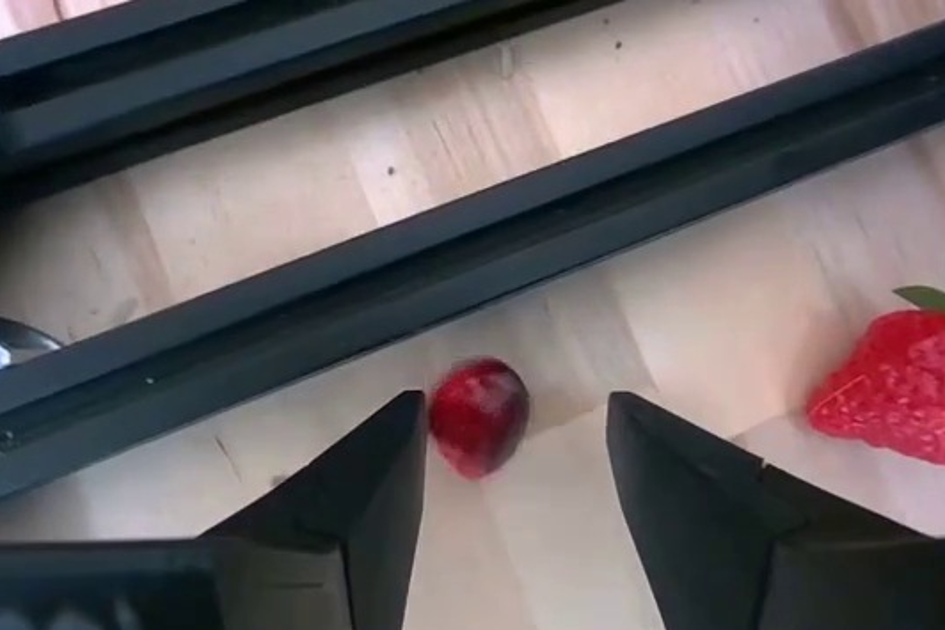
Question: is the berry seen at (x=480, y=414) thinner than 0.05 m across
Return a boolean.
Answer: True

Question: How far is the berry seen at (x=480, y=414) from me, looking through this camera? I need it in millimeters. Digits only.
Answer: 111

